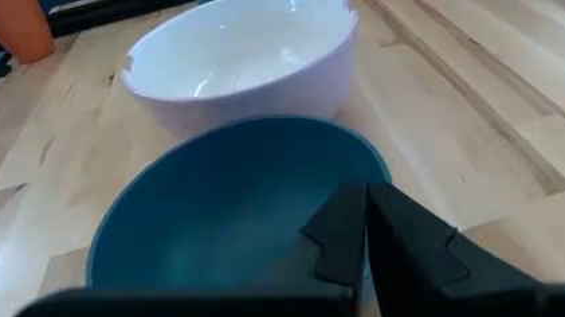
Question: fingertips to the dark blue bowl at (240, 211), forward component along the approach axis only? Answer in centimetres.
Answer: Roughly 14.4 cm

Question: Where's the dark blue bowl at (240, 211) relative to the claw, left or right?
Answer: Left

